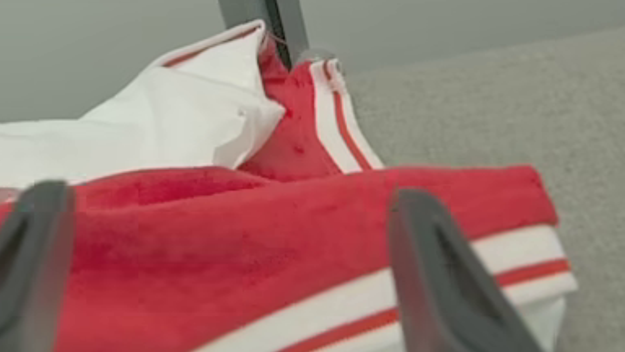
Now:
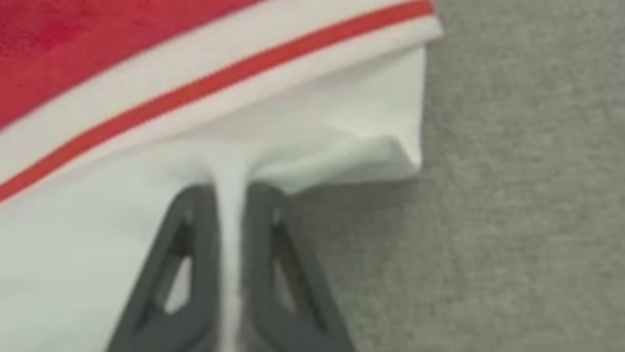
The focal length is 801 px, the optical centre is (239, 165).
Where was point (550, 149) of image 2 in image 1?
out of view
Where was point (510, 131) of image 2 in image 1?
out of view
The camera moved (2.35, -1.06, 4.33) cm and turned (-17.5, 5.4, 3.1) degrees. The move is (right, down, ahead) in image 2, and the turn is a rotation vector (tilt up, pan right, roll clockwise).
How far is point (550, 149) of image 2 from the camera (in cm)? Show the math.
Match in image 1: out of view, so can't triangulate
Depth ≈ 15.5 cm
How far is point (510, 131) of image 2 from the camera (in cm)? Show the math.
Match in image 1: out of view, so can't triangulate
Depth ≈ 16.0 cm
